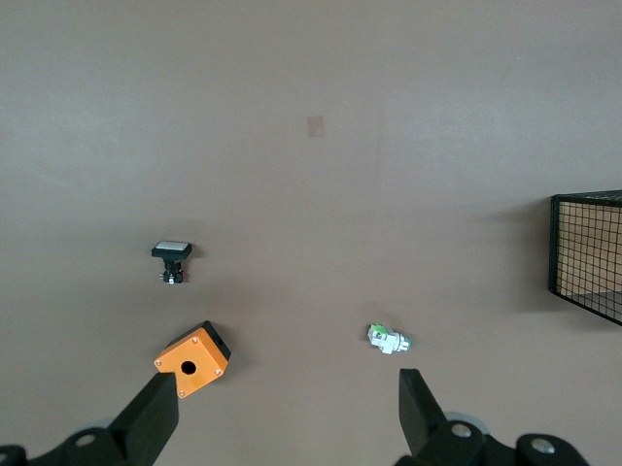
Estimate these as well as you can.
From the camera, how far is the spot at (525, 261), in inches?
23.3in
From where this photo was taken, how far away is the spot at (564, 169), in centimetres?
57.0cm
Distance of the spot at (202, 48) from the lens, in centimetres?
52.9cm
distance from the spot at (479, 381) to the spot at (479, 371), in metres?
0.018m
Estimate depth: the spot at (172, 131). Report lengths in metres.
0.548m
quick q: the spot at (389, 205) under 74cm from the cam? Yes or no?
yes
